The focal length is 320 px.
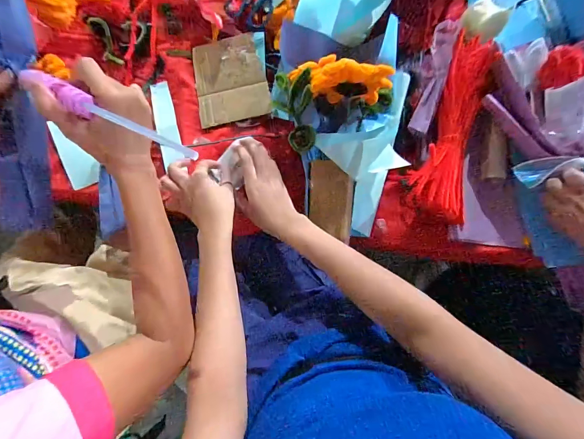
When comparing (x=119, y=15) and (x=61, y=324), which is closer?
(x=61, y=324)

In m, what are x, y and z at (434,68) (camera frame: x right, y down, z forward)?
(0.234, -0.248, 0.536)

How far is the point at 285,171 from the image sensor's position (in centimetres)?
54.8

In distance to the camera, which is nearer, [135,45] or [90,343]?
[90,343]

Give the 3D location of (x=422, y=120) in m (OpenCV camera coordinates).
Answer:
(0.210, -0.158, 0.524)

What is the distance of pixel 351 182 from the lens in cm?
47.6

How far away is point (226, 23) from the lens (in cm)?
55.8

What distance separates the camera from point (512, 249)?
0.508 metres

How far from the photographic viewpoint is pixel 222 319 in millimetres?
377

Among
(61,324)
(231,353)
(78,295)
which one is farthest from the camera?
(78,295)

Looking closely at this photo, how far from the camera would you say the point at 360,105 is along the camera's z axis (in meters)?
0.511

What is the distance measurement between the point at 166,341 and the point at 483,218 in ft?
1.665

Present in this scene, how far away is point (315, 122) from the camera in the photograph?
515 mm

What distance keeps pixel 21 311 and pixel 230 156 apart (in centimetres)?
34.8

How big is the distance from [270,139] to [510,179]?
1.262 ft

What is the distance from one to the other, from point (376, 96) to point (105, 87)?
1.222ft

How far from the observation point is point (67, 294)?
0.471m

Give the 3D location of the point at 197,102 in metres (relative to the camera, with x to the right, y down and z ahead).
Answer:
(-0.168, -0.207, 0.570)

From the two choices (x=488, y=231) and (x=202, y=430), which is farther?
(x=488, y=231)

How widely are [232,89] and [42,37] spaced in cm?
34.4

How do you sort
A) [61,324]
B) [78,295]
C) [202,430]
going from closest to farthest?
[202,430], [61,324], [78,295]

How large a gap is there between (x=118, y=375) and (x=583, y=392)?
1.794 ft

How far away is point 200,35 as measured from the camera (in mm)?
563
